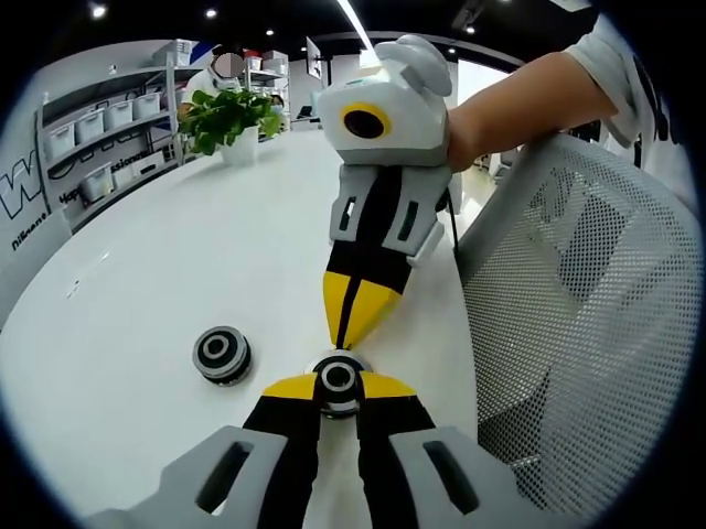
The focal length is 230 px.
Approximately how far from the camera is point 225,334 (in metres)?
0.143

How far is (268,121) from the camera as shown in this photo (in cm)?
59.8

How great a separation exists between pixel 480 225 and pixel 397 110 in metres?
0.197

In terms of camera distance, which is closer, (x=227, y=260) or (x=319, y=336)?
(x=319, y=336)

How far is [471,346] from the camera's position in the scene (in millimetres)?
155

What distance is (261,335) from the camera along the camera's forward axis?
16.6 cm

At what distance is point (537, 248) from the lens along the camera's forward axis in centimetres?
16.2

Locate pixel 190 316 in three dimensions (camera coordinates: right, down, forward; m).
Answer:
(-0.144, 0.045, 0.175)

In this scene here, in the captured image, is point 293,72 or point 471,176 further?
point 293,72

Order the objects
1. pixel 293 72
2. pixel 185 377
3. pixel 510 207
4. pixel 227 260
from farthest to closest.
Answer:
pixel 293 72
pixel 227 260
pixel 510 207
pixel 185 377

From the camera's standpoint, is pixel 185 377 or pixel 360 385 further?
pixel 185 377

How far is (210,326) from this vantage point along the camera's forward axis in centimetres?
16.9

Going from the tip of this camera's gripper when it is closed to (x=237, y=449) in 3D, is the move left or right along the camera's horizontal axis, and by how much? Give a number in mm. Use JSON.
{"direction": "left", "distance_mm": 38}

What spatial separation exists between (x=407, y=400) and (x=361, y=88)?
0.455 ft

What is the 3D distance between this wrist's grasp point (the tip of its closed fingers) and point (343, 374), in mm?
11

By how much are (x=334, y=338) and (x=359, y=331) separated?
18 millimetres

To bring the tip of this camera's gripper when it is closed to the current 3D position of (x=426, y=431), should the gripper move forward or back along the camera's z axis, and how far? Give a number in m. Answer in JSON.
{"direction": "back", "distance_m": 0.057}

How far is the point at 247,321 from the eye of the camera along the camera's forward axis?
17.6 centimetres

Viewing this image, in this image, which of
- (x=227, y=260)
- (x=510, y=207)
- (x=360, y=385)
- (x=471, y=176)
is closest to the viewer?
(x=360, y=385)

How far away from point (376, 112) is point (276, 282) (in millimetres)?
170

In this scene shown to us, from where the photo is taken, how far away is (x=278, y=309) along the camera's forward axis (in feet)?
0.615

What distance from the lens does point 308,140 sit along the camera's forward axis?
3.411 ft

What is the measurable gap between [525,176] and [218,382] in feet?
1.078

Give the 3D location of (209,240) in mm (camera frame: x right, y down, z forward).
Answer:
(-190, -37, 279)

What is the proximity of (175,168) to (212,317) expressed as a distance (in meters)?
2.779

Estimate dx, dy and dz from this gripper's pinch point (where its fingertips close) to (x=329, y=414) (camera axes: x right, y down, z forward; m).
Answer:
(-0.014, 0.024, -0.003)

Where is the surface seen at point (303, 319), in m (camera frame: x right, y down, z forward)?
(-0.035, 0.041, 0.180)
